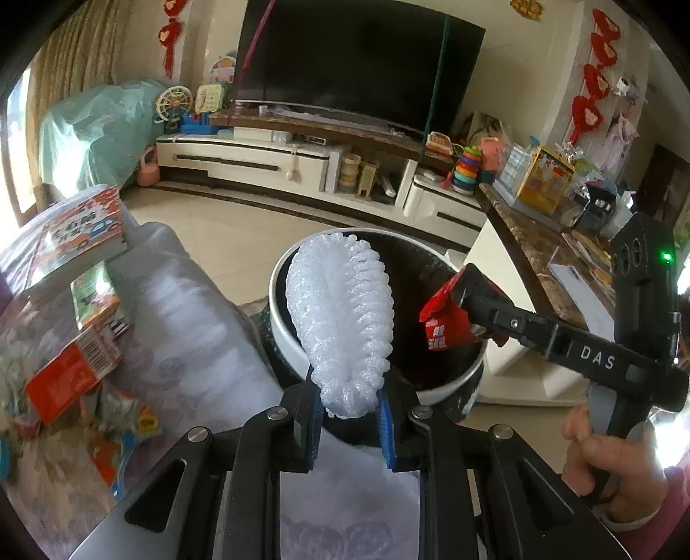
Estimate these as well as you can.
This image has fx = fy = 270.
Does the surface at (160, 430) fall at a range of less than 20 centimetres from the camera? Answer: Yes
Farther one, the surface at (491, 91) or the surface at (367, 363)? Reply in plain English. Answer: Of the surface at (491, 91) and the surface at (367, 363), the more distant from the viewpoint is the surface at (491, 91).
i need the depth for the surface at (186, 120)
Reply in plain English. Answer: The surface at (186, 120) has a depth from the camera of 107.7 centimetres.
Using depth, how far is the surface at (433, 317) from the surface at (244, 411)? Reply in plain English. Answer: The surface at (433, 317) and the surface at (244, 411) sit about 14.3 centimetres from each other.
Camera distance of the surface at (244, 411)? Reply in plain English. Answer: The surface at (244, 411) lies at roughly 15.0 centimetres from the camera.
